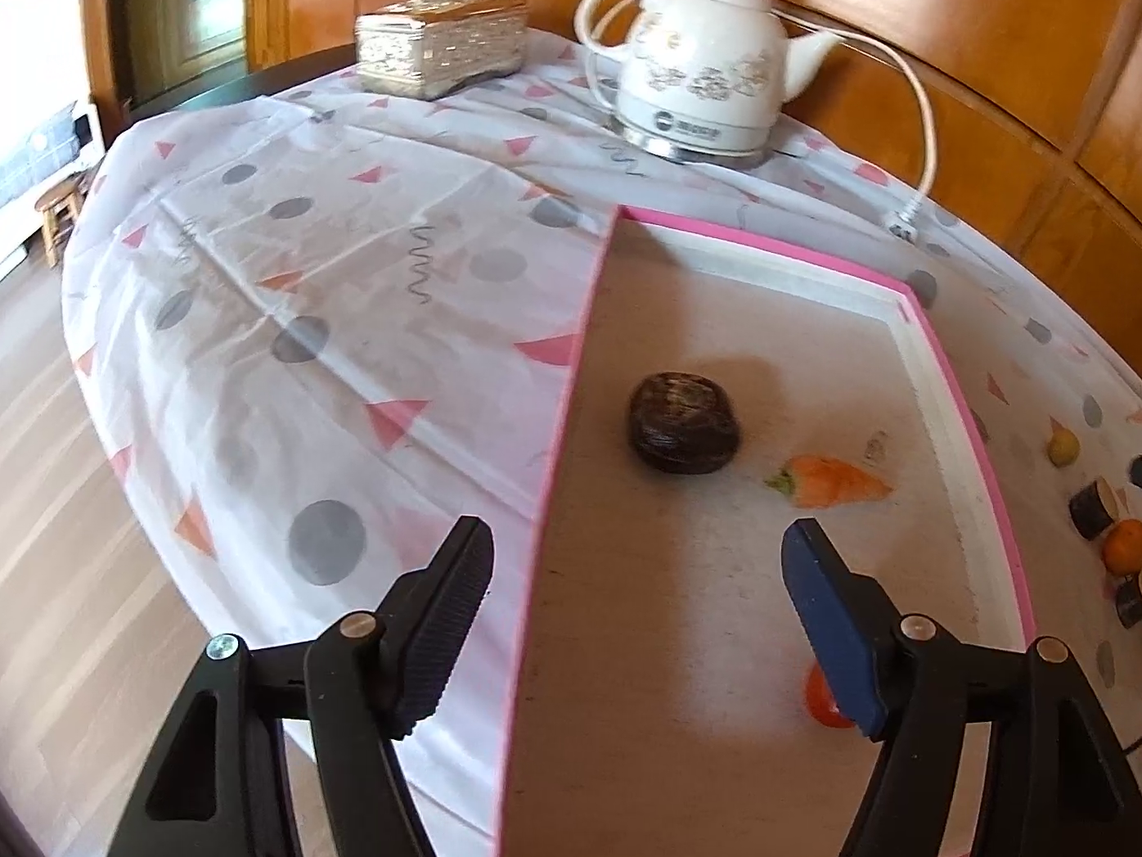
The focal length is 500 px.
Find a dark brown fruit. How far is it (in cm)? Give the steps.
Position in the image: (683, 423)
Edges: (627, 423), (739, 423)
Size in pixels = 739 - 627 = 112 px
Actual size ~ 4.1 cm
Distance = focal length * actual size / size in pixels = 500 * 4.1 / 112 = 18.3 cm
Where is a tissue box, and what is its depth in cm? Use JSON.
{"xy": [444, 41], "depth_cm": 37.9}
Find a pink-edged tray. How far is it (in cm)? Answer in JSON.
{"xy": [929, 347], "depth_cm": 24.4}
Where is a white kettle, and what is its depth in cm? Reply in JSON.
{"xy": [706, 57], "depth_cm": 32.8}
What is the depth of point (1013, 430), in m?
0.26
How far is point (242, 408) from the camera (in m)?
0.16
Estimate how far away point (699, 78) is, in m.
0.34
